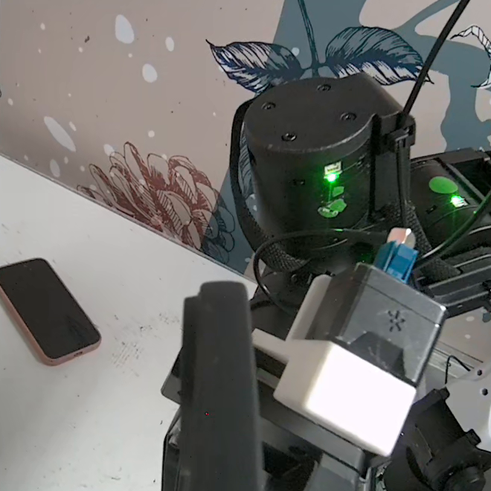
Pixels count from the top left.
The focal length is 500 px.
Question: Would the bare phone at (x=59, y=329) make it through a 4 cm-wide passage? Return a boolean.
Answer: False

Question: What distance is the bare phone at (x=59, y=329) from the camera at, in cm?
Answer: 58.4 cm

